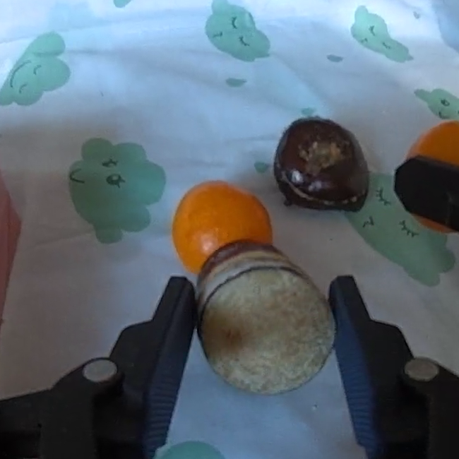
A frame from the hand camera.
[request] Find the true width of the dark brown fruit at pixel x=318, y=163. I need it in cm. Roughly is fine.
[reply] Something like 4cm.
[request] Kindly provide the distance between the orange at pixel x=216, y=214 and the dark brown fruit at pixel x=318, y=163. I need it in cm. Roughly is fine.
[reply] Best guess: 6cm.
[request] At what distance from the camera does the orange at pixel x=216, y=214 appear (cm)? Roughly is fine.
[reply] That's 14cm.
